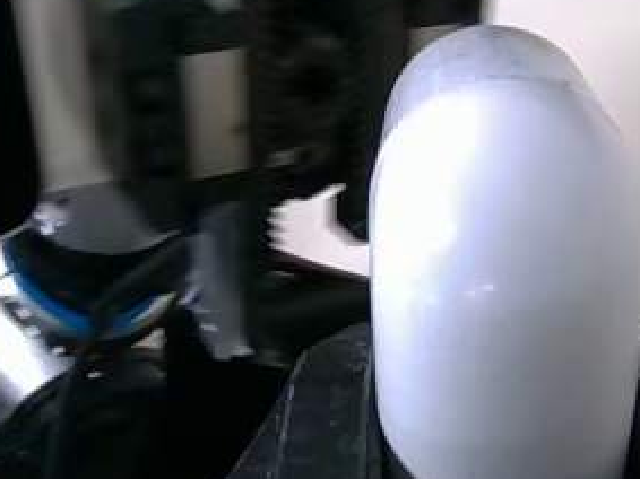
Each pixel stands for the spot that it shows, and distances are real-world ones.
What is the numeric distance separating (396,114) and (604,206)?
0.019 metres

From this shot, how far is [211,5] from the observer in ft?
0.416

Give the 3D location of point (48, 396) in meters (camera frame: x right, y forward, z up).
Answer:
(-0.095, 0.321, -0.056)

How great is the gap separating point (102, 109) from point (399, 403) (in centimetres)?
9.0

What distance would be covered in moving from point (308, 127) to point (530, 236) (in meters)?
0.083

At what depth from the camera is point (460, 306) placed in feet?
0.203

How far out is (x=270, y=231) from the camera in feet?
0.481

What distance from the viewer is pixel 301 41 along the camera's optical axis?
0.134 meters

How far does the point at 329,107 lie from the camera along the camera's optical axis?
5.54 inches

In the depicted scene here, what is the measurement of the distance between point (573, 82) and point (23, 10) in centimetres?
9.3

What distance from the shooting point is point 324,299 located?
0.149m

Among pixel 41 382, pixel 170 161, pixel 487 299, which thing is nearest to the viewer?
pixel 487 299

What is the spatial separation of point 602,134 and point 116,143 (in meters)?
0.091

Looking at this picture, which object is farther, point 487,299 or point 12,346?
point 12,346

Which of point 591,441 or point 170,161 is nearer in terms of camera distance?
point 591,441

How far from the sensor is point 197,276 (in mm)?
154

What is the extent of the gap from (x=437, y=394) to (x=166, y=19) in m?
0.081

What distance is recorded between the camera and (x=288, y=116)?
0.451 feet

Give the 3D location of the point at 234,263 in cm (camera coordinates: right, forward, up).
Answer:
(-1.4, 14.5, -0.4)

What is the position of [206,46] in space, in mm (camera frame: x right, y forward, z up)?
(-16, 129, 27)

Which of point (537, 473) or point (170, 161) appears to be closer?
point (537, 473)

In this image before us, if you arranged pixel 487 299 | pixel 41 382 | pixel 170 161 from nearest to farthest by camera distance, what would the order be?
pixel 487 299, pixel 170 161, pixel 41 382

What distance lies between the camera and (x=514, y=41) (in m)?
0.076
